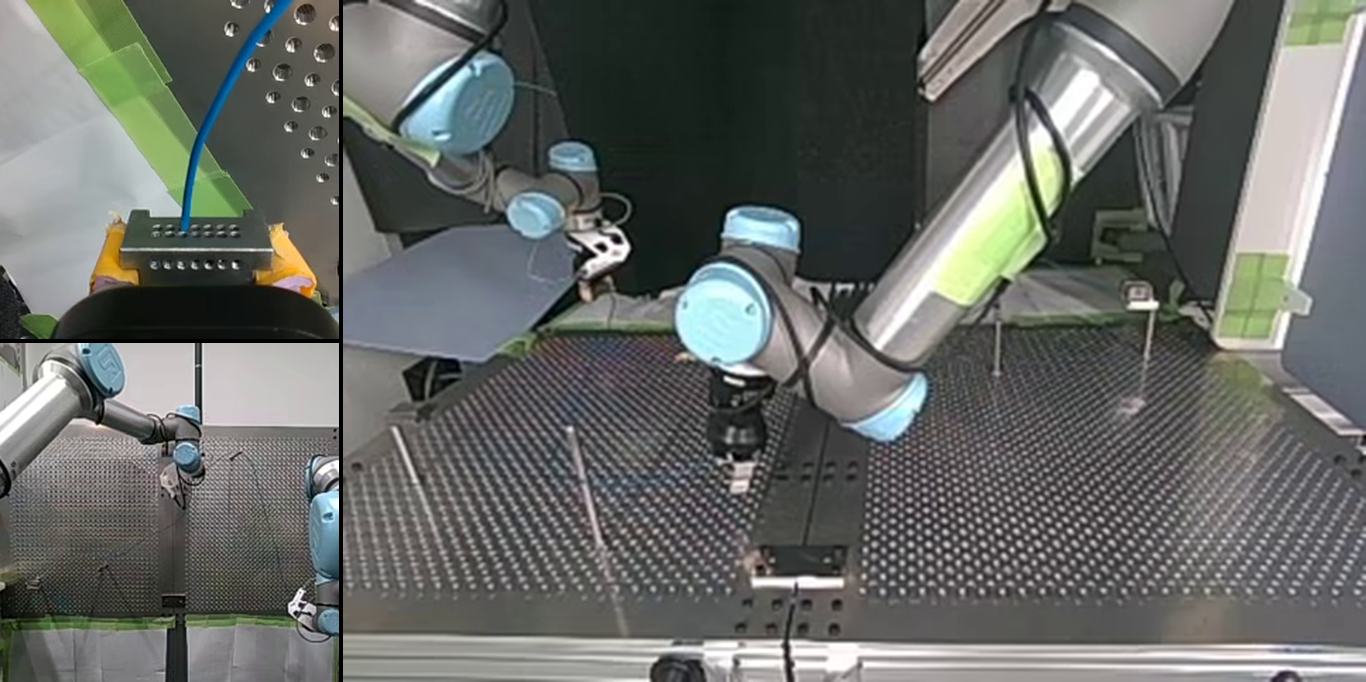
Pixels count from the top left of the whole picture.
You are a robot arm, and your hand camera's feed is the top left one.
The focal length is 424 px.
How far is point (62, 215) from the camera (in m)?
0.323
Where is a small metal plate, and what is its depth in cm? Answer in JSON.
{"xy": [198, 243], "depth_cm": 11.3}
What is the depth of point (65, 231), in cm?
33.7
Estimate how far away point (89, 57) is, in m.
0.215
